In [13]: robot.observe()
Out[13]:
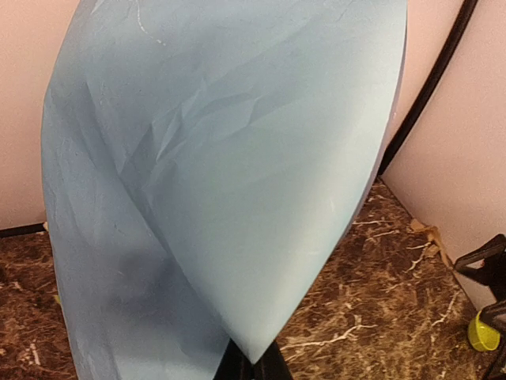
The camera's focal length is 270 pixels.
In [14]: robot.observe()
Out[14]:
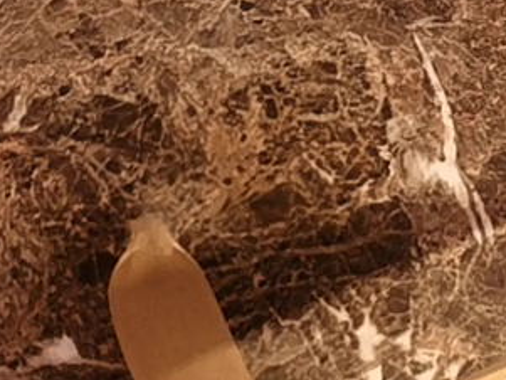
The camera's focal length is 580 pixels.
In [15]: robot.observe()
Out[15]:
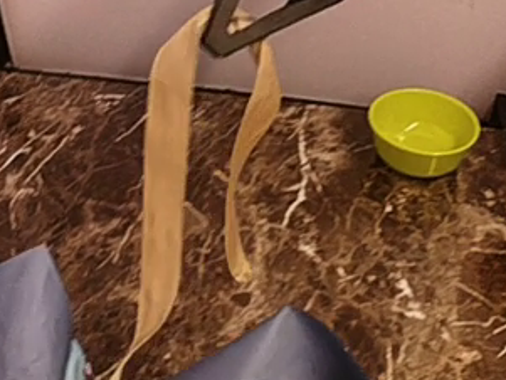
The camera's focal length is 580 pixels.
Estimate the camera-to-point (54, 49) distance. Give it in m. ~0.811 meters
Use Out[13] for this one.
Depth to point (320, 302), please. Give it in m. ~0.483 meters
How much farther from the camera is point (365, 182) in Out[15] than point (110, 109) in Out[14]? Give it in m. 0.431 meters
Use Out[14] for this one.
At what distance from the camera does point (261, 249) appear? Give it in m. ~0.143 meters
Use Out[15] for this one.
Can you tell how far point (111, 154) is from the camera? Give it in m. ~0.612 meters
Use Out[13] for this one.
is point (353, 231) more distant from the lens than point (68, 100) yes
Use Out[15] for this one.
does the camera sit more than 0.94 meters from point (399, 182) no
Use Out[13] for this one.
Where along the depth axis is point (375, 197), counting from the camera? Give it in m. ~0.751 meters
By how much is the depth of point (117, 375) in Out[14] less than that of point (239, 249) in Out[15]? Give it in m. 0.371 meters
